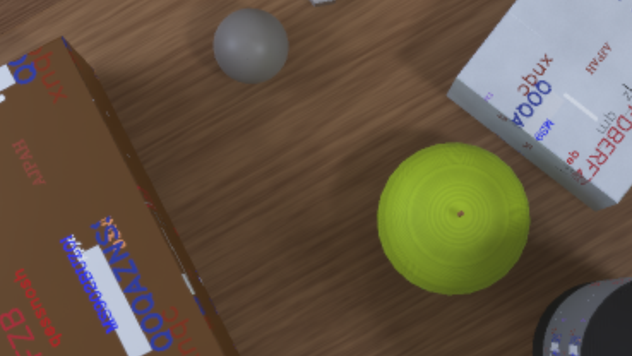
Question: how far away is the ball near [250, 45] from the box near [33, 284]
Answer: Approx. 17.1 cm.

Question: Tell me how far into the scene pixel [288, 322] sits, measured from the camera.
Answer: Approx. 79.9 cm.

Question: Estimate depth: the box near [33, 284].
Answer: Approx. 70.2 cm.

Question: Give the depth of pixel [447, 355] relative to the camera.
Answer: Approx. 79.7 cm.

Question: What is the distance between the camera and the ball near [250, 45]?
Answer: Approx. 77.2 cm.

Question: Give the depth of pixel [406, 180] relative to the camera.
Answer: Approx. 74.5 cm.

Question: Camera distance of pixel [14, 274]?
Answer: Approx. 70.3 cm.

